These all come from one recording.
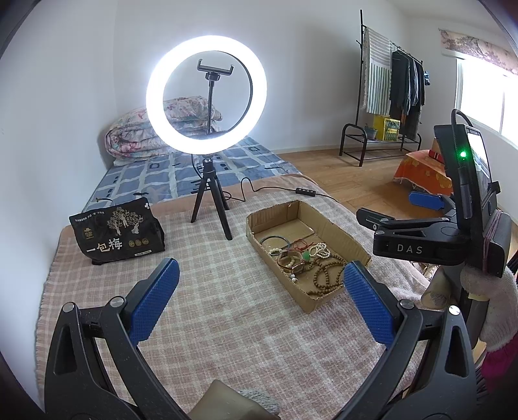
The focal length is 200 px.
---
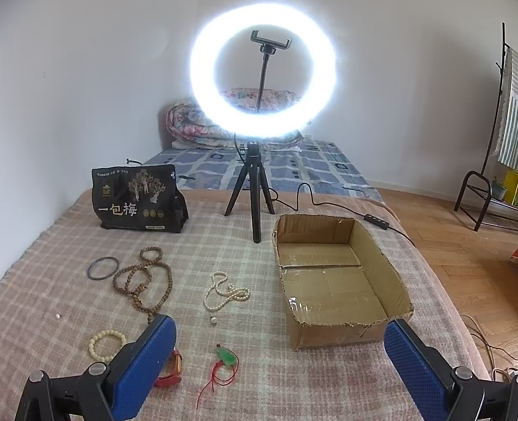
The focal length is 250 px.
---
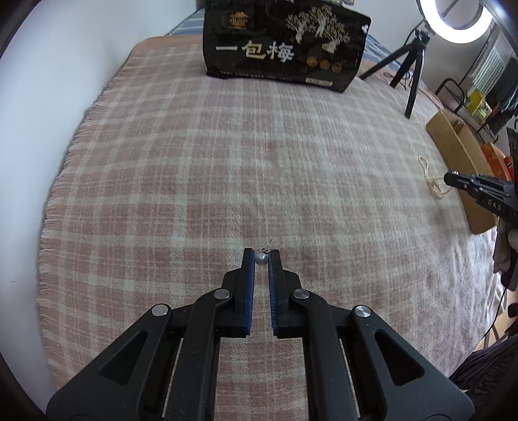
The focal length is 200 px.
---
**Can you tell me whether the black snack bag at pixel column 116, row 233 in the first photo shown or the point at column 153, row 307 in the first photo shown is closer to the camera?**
point at column 153, row 307 in the first photo shown

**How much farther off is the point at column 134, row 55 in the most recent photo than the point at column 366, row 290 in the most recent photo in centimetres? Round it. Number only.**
12

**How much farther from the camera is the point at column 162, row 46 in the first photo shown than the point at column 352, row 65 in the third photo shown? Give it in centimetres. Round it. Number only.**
81

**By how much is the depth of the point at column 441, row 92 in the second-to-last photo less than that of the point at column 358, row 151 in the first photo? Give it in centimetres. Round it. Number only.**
72

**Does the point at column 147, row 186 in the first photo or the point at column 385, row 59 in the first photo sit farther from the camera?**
point at column 385, row 59 in the first photo

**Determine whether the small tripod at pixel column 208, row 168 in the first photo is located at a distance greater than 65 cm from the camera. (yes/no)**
No.

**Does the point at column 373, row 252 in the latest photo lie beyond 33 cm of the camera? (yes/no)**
No.

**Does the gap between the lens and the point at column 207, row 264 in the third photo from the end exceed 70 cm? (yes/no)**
No.

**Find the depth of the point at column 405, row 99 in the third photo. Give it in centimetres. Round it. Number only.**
34

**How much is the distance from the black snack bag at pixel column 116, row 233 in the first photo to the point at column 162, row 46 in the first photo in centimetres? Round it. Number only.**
150

